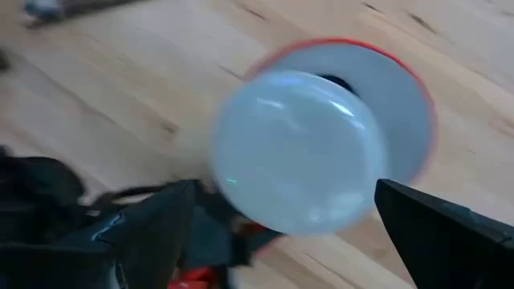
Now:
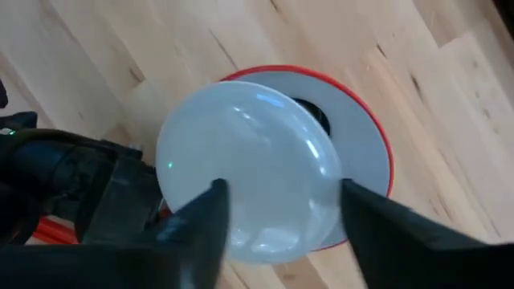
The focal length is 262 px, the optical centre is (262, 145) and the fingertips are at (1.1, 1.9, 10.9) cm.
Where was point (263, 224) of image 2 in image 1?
[328, 196]
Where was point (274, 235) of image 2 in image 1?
[340, 201]
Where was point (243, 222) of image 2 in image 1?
[309, 202]
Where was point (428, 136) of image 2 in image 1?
[456, 63]
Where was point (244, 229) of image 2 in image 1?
[313, 207]
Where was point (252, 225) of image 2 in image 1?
[318, 201]
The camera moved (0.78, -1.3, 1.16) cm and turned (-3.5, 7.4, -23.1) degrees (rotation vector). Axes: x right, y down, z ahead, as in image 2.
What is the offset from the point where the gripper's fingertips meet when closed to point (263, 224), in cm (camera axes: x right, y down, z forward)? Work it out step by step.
In image 1: (328, 196)
Lens distortion: small
Without the rotation = (328, 196) rotated by (3.5, -7.4, 23.1) degrees = (272, 194)
Shift in y = 194 − 224 = -30 px
Pixels from centre = 194 − 145 = 49 px
Depth = (focal length × move down − pixels from centre × move ahead) / shift = (262 × (-1.3) − 49 × 1.16) / (-30) = (-340.6 − 56.84) / (-30) = -397.44 / (-30) = 13.2 cm
Right of the camera = (x − centre x) × depth / focal length = (263 − 262) × 13.2 / 262 = 0.1 cm
Down from the camera = (y − centre y) × depth / focal length = (224 − 145) × 13.2 / 262 = 4.0 cm
Offset = (right, down, depth) − fingertips = (0.1, 4.0, 13.2) − (1.1, 1.9, 10.9) = (-1.0, 2.1, 2.3) cm
Between the fingers? no
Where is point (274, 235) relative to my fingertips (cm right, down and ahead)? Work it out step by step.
In image 1: (340, 201)
Lens distortion: small
Without the rotation = (340, 201) rotated by (3.5, -7.4, 23.1) degrees = (281, 202)
Shift in y = 202 − 235 = -33 px
Pixels from centre = 202 − 145 = 57 px
Depth = (focal length × move down − pixels from centre × move ahead) / shift = (262 × (-1.3) − 57 × 1.16) / (-33) = (-340.6 − 66.12) / (-33) = -406.72 / (-33) = 12.3 cm
Right of the camera = (x − centre x) × depth / focal length = (274 − 262) × 12.3 / 262 = 0.6 cm
Down from the camera = (y − centre y) × depth / focal length = (235 − 145) × 12.3 / 262 = 4.2 cm
Offset = (right, down, depth) − fingertips = (0.6, 4.2, 12.3) − (1.1, 1.9, 10.9) = (-0.5, 2.3, 1.4) cm
Between the fingers? no
